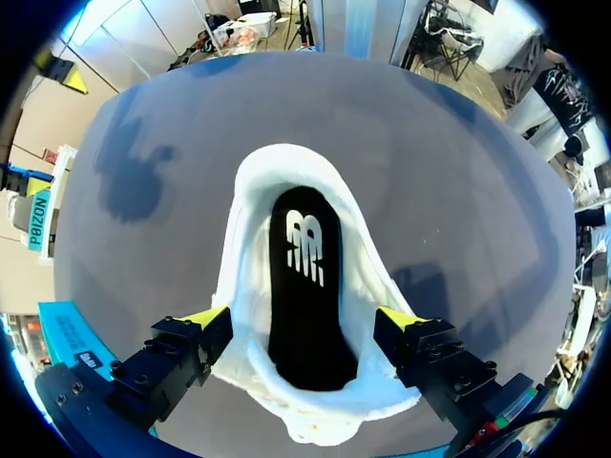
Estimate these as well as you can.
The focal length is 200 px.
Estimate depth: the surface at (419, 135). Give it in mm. 210
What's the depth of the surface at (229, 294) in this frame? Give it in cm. 10.9
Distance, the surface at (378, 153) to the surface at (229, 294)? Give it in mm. 210
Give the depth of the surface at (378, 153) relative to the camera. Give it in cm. 21.1
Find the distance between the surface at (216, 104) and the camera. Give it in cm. 24.3
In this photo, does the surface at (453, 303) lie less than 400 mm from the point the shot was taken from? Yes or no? Yes
